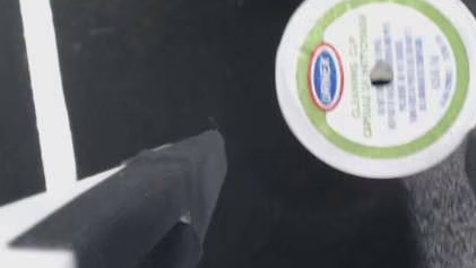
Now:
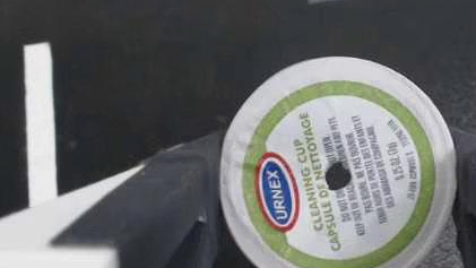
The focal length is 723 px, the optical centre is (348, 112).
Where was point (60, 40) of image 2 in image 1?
out of view
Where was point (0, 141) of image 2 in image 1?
out of view
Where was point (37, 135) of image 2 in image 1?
[37, 41]
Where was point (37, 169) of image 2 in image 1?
[41, 78]
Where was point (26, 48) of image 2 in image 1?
out of view
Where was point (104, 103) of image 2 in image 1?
out of view
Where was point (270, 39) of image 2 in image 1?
out of view
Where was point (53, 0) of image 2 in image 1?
out of view
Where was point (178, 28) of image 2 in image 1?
out of view
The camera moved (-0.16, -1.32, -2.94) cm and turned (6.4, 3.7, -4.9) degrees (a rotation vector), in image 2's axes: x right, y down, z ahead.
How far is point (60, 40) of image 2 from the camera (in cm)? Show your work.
In image 1: out of view, so can't triangulate
Depth by eye ≈ 24.3 cm
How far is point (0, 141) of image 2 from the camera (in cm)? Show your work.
In image 1: out of view, so can't triangulate
Depth by eye ≈ 23.2 cm
